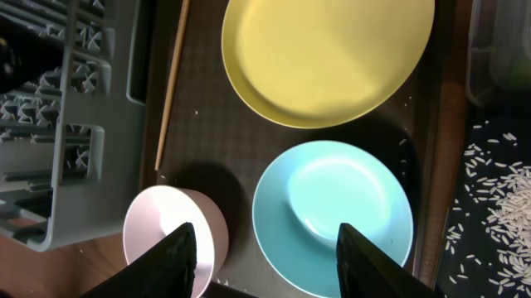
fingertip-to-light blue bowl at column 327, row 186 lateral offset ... Right by 57 millimetres.
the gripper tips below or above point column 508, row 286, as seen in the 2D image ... Above.
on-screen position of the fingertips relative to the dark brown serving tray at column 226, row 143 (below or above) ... Below.
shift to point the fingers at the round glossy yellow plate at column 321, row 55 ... Right by 53 millimetres, then up by 46 millimetres.
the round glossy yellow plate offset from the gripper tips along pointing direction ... 191 millimetres.
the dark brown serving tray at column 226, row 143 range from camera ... 291 millimetres.
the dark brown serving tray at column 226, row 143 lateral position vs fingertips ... Left by 41 millimetres.
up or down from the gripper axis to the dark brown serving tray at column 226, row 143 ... Down.
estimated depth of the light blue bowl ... 243 millimetres.
